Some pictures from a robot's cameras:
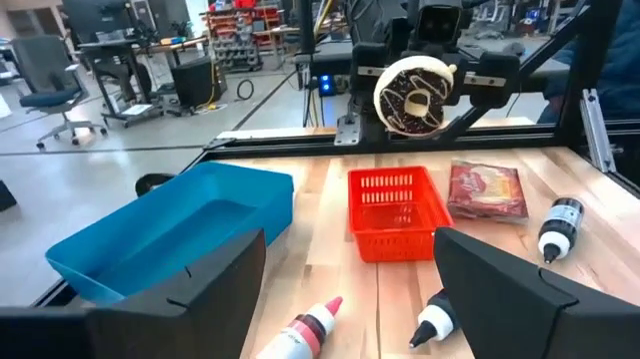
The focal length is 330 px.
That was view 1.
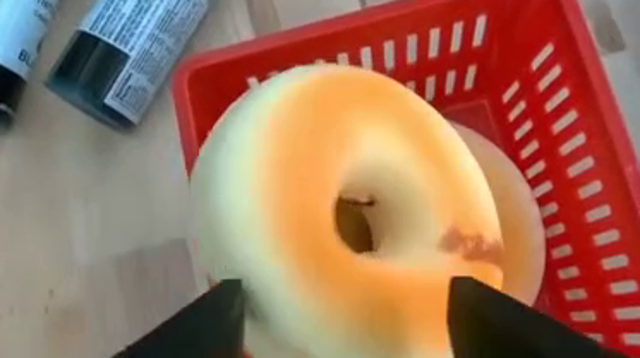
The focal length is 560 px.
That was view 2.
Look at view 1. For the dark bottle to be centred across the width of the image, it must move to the left.
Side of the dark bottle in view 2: left.
